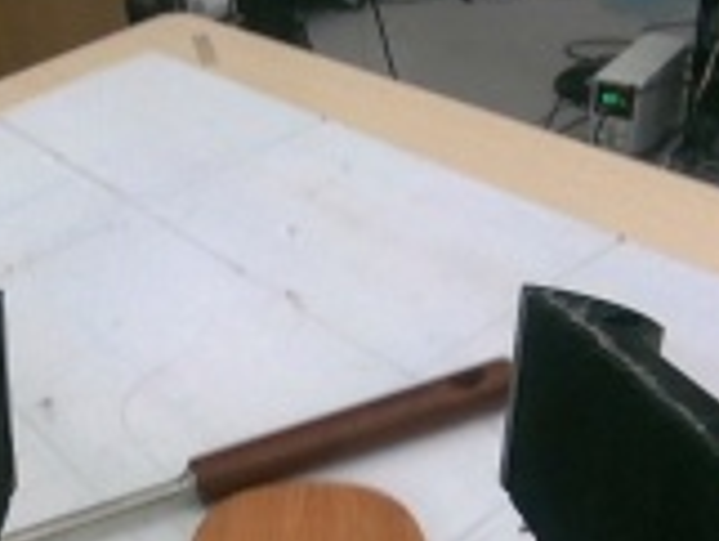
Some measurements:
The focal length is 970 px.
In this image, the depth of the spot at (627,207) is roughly 49.9cm.
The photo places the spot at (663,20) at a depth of 238.2cm.
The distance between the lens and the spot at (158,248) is 48.2cm.
